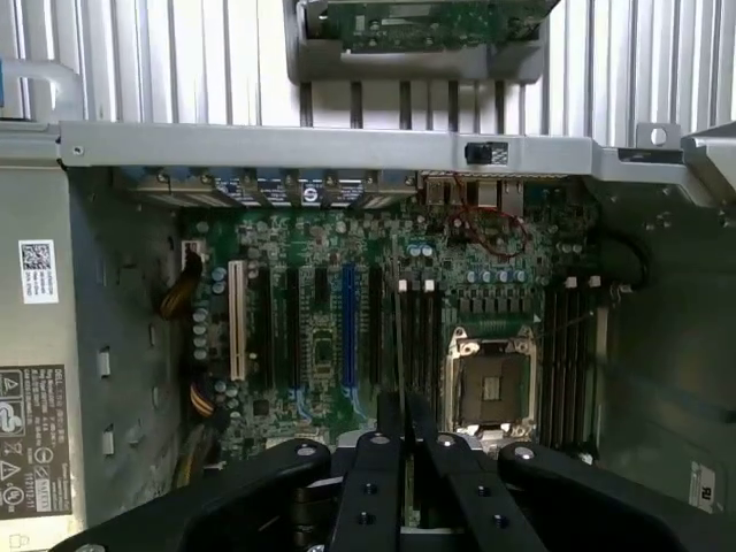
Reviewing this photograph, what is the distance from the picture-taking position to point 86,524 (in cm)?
19.7

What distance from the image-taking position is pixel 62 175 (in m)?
0.180

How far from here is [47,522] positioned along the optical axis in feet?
0.633

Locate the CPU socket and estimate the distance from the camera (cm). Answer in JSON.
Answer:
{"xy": [496, 384], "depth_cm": 36.7}

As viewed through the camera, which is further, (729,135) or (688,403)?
(688,403)

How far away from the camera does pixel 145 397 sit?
26.6cm

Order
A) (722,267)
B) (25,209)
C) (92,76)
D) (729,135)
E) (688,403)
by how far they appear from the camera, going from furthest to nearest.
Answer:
(92,76), (688,403), (722,267), (729,135), (25,209)

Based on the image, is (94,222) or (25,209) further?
(94,222)

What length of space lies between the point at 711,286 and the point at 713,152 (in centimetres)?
8.8

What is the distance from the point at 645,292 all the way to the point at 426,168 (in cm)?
22.5

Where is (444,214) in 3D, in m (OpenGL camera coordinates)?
(0.060, 0.052, -0.352)

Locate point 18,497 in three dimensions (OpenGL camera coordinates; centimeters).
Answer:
(-14.8, -9.2, -19.0)

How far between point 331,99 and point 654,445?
34.9 cm

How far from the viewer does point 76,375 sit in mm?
190

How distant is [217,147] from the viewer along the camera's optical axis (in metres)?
0.182

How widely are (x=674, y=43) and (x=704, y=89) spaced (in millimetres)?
49

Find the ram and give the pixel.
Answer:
(398, 344)

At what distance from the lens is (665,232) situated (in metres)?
0.301

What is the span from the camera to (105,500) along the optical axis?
0.214 metres
